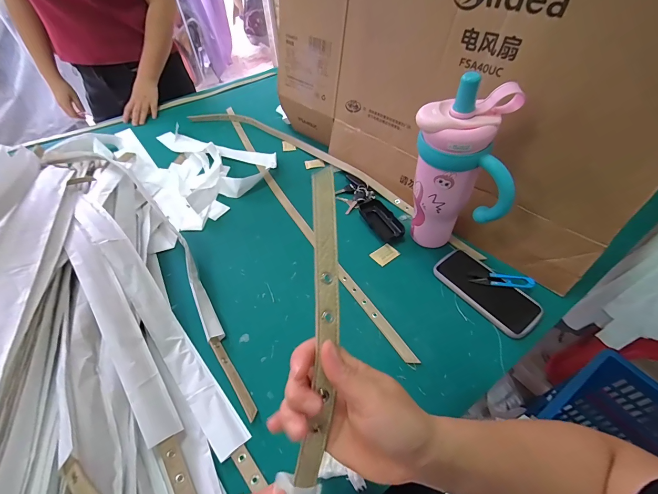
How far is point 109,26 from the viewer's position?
0.921m

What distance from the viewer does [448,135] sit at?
41.1 cm

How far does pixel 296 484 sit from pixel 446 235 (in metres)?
0.473

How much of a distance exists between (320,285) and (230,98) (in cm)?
106.9

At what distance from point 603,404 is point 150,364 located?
3.788 ft

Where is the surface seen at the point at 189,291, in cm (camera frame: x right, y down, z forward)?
(-24.0, 7.7, 53.5)

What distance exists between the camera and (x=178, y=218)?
686 mm

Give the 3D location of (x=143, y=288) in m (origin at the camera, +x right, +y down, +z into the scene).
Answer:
(-0.301, 0.067, 0.504)

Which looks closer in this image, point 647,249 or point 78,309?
point 78,309

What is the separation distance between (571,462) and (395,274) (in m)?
0.347

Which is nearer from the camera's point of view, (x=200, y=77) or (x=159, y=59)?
(x=159, y=59)

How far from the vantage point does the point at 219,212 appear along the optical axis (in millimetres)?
698

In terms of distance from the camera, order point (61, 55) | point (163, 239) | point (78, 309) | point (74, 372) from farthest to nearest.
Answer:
point (61, 55)
point (163, 239)
point (78, 309)
point (74, 372)

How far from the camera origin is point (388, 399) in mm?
215

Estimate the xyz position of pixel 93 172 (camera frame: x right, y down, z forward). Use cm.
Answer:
(-52.8, -16.8, 69.6)

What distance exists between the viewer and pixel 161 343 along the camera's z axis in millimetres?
477

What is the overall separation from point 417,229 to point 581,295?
284 millimetres

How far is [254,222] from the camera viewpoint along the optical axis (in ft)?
2.217

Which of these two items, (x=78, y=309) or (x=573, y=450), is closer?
(x=573, y=450)

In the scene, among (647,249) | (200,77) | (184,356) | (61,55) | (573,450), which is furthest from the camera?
(200,77)

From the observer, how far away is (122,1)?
0.906 meters

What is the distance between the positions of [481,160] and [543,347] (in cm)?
123.5

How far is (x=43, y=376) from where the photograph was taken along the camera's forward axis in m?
0.373
